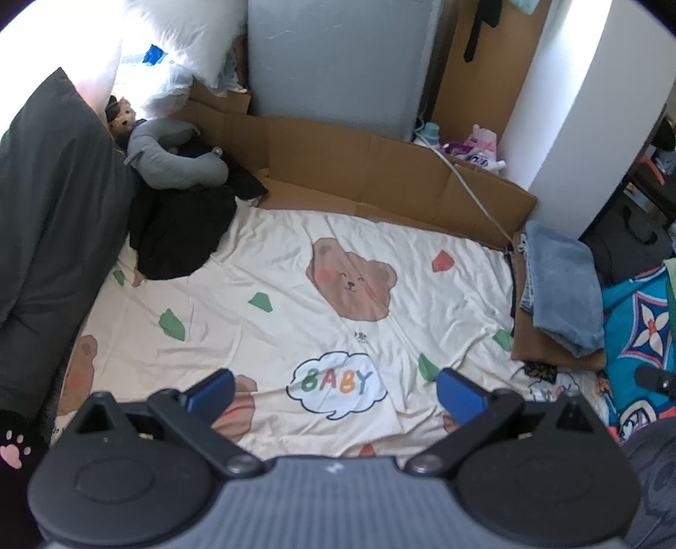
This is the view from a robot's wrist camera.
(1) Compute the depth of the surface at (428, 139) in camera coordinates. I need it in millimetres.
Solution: 721mm
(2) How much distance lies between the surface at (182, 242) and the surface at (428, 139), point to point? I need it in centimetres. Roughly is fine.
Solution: 66cm
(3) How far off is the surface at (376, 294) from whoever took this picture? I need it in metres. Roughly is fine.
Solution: 0.67m
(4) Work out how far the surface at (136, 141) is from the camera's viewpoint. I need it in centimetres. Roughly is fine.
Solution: 56cm
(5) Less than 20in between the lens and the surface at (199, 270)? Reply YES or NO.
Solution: NO
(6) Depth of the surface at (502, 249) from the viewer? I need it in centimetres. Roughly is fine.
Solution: 78cm
